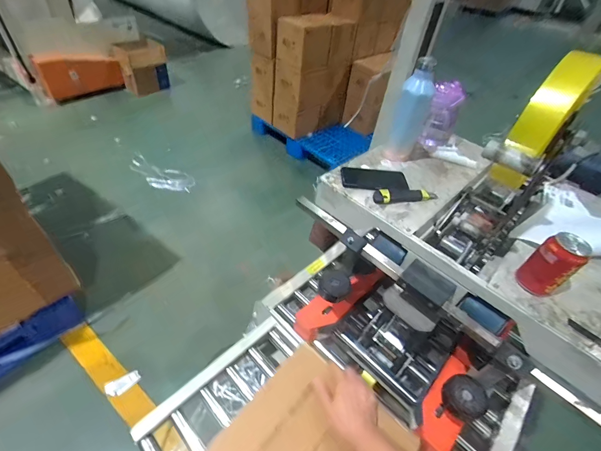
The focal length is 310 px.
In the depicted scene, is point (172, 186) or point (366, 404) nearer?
point (366, 404)

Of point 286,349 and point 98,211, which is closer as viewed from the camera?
point 286,349

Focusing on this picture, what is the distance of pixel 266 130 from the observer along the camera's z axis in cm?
256.9

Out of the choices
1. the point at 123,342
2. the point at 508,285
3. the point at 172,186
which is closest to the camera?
the point at 508,285

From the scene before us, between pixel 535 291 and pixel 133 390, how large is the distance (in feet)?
4.45

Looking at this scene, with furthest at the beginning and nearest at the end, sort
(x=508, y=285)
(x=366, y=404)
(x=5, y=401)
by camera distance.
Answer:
(x=5, y=401) → (x=508, y=285) → (x=366, y=404)

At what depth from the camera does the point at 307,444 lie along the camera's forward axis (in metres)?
0.49

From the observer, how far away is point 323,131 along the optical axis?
2.37m

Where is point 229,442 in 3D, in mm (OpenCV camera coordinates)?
(-114, 347, 497)

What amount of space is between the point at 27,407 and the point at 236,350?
3.310 ft

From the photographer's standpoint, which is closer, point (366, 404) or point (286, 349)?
point (366, 404)

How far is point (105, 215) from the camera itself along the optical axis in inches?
78.92

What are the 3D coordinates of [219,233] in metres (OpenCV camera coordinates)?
(-0.646, 0.067, 2.472)

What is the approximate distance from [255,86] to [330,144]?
0.72m

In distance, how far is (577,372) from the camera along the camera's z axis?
529 millimetres

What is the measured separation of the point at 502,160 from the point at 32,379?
1.71 m

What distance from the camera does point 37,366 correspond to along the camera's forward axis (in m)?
1.24

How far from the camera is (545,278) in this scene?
0.55 m

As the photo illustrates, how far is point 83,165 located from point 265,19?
5.387 ft

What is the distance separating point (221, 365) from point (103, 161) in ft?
6.99

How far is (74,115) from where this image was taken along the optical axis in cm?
231.3

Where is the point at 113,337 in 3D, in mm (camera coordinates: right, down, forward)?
(-868, 518, 1439)

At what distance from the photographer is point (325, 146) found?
2375 millimetres
